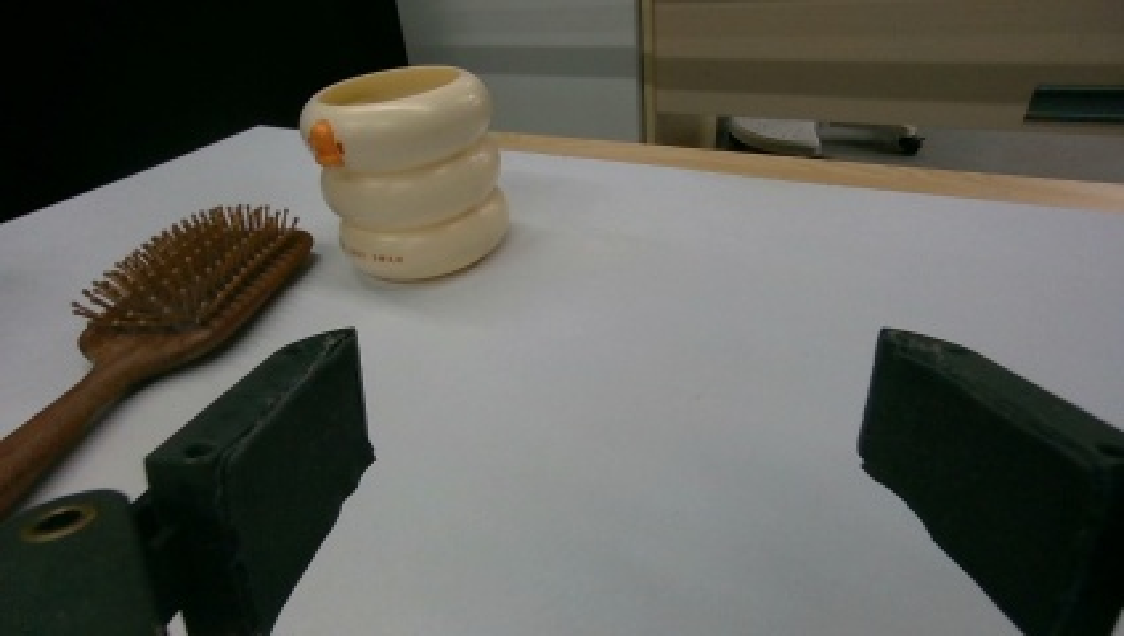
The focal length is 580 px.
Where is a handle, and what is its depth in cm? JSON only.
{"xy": [41, 443], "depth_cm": 23.5}
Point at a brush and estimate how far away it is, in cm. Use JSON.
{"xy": [181, 295], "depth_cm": 29.1}
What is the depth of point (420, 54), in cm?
168.7
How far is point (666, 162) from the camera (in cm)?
48.6
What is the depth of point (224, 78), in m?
1.367
